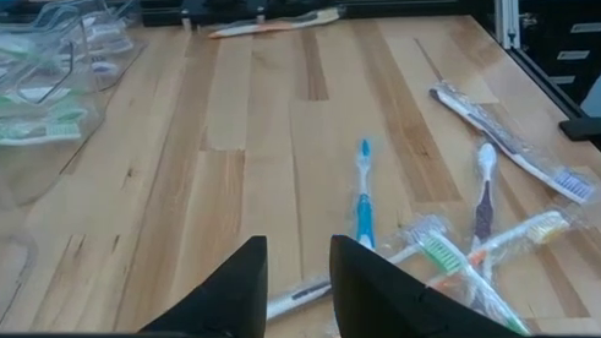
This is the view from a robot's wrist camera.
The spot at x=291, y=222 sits 0.304 meters from the camera.
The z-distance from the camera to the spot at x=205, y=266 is 0.271 meters.
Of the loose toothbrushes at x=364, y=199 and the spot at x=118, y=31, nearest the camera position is the loose toothbrushes at x=364, y=199.
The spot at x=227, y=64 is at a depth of 0.490 meters.
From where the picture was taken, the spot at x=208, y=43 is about 0.534 meters away.
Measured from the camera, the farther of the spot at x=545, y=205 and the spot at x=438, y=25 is the spot at x=438, y=25.
